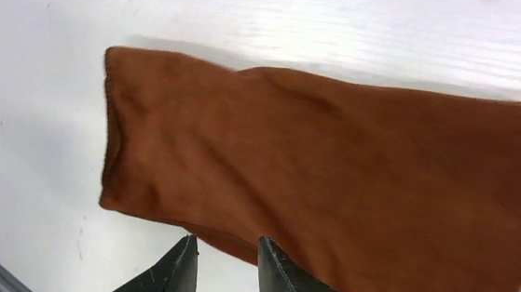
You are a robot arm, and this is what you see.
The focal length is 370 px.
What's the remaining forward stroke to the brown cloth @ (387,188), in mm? 74 millimetres
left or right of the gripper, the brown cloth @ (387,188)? right
